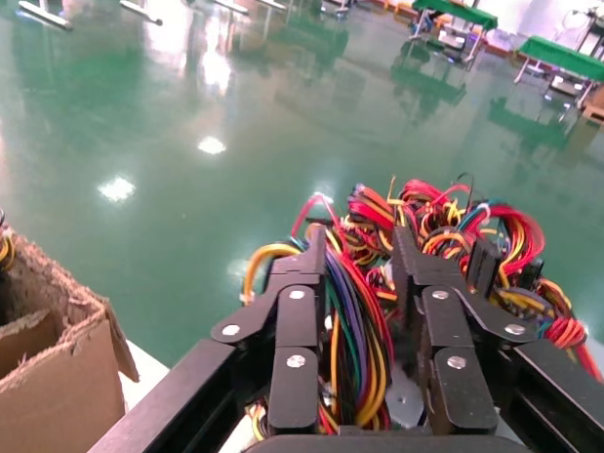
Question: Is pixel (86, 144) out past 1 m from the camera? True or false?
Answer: true

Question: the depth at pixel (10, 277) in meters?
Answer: 0.33 m

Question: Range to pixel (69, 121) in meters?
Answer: 2.15 m

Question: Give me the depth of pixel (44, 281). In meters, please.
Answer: 0.31 m

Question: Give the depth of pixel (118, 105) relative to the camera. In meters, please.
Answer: 2.37 m

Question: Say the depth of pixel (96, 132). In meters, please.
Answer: 2.13 m

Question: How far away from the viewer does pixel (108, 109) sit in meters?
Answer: 2.31 m

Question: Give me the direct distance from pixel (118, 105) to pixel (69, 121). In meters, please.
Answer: 0.29 m

